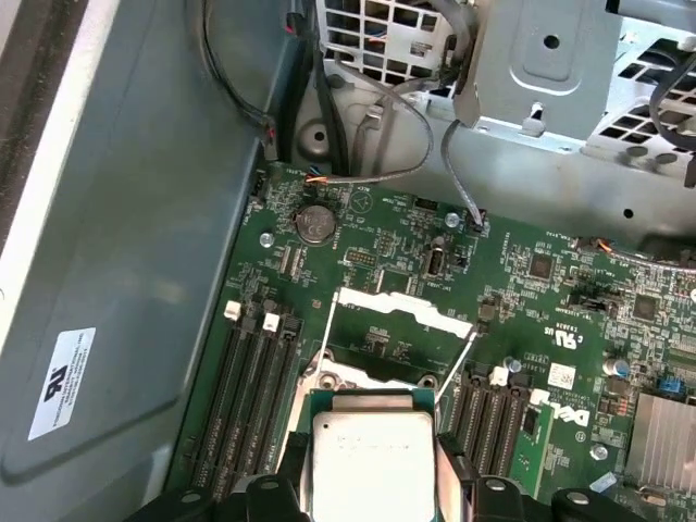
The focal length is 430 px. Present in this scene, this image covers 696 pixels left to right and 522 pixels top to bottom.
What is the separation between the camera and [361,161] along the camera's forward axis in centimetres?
25.4

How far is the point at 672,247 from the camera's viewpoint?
0.798 feet

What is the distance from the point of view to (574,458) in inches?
8.60

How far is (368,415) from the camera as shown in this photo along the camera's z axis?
0.15 metres

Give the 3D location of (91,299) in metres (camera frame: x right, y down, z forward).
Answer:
(-0.075, 0.010, 0.125)

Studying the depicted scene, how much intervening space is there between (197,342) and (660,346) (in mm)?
242

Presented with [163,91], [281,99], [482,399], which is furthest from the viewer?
[281,99]

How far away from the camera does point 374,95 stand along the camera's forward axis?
26.0cm

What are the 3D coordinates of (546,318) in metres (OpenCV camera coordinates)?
(0.105, 0.028, 0.226)

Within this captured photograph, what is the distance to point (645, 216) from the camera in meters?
0.25

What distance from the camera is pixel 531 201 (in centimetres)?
24.8

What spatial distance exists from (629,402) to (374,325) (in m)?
0.14

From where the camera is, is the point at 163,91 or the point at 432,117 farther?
the point at 432,117

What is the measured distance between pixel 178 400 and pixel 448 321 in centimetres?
14.3

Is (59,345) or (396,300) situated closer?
(59,345)

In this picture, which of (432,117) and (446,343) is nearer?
(446,343)

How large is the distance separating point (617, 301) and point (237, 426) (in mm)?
210

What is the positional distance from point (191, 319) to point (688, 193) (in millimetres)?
285

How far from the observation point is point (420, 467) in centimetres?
14.4

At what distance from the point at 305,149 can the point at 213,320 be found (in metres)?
0.11

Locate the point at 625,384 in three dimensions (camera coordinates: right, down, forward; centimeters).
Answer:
(14.2, 6.1, 21.8)

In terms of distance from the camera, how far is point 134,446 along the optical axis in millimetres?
178

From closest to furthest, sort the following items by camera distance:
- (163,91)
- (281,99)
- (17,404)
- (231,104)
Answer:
(17,404) < (163,91) < (231,104) < (281,99)
